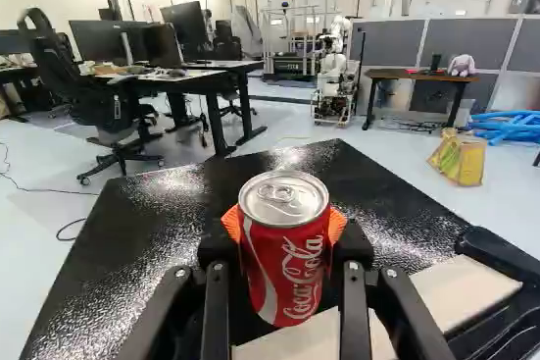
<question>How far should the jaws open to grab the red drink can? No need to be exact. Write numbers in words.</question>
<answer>five centimetres</answer>
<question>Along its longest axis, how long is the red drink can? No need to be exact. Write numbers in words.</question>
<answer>eleven centimetres</answer>
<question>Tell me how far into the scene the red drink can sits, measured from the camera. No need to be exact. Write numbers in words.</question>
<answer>thirteen centimetres</answer>
